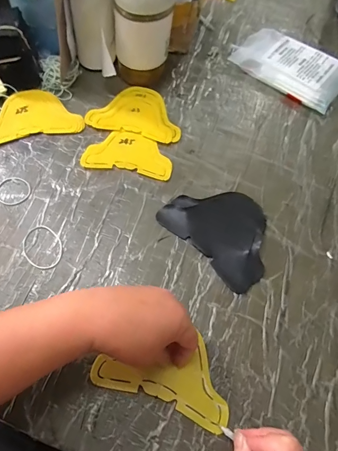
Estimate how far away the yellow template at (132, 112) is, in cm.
50.2
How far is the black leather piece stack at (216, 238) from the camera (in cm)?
41.2
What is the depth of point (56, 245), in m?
0.40
